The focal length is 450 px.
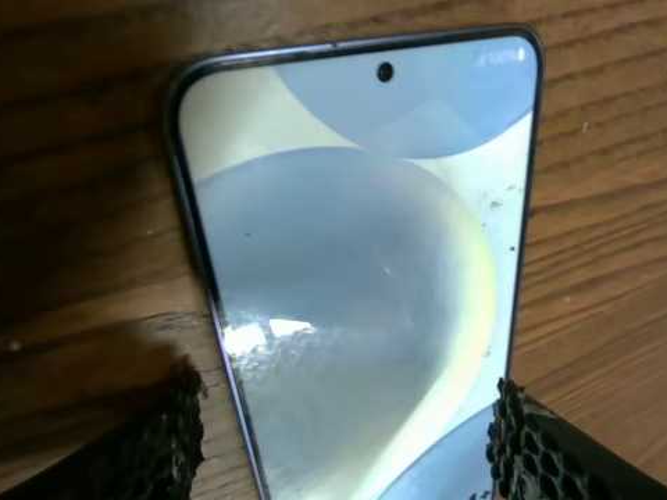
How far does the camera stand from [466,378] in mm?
124

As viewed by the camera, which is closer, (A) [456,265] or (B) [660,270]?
(A) [456,265]

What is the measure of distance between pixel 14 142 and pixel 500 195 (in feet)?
0.305

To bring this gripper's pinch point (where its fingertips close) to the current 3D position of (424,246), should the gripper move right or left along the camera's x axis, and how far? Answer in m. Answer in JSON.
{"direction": "right", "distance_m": 0.018}

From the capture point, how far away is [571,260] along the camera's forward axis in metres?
0.137

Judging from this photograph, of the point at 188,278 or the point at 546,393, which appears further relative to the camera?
the point at 546,393

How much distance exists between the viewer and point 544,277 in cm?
13.4

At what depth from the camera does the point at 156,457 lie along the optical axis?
7.8 cm

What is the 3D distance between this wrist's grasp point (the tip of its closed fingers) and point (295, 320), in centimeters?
2.2

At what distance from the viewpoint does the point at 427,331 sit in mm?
111

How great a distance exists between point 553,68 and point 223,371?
104 mm

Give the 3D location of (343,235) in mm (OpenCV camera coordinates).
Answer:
(2, -3, 91)

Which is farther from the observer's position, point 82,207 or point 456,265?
point 456,265

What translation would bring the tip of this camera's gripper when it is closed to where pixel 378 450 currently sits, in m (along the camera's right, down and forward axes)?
(0.010, 0.021, 0.027)

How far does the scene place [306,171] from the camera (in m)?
0.082

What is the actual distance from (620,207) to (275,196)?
11.4 cm

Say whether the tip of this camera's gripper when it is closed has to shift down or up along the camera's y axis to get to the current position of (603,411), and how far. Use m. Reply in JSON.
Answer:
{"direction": "down", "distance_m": 0.036}

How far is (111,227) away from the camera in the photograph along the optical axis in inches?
3.05

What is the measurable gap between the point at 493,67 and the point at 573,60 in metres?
0.032

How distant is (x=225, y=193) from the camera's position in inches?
3.10

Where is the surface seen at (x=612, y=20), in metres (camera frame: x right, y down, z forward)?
(0.068, -0.056, 0.107)

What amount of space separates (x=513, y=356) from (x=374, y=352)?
2.39 inches

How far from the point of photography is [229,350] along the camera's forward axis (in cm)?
9.3

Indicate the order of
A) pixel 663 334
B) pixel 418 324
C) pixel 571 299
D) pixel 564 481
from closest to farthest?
pixel 564 481 < pixel 418 324 < pixel 571 299 < pixel 663 334

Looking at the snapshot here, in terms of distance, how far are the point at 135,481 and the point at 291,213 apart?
5.1cm

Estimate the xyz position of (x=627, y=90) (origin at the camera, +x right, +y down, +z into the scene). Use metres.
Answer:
(0.080, -0.043, 0.119)

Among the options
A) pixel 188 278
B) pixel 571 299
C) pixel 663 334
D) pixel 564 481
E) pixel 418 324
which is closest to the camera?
pixel 564 481
